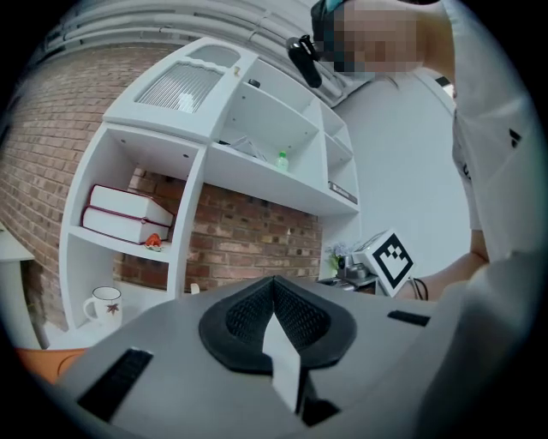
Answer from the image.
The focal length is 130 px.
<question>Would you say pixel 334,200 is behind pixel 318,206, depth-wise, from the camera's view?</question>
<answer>no</answer>
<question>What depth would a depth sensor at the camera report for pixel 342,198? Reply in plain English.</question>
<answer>The estimated depth of pixel 342,198 from the camera is 505 millimeters.</answer>
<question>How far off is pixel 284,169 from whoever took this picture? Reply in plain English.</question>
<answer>The depth at pixel 284,169 is 529 millimeters.</answer>
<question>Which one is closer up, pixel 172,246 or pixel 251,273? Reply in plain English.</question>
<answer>Between pixel 251,273 and pixel 172,246, the nearer to the camera turns out to be pixel 172,246.</answer>
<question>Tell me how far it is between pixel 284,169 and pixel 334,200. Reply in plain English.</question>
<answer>Going straight from pixel 284,169 to pixel 334,200 covers 242 millimeters.</answer>
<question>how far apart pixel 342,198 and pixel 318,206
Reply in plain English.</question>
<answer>Pixel 318,206 lies at a distance from pixel 342,198 of about 120 millimeters.</answer>
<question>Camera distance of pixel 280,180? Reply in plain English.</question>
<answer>The camera sees pixel 280,180 at a depth of 397 millimeters.</answer>
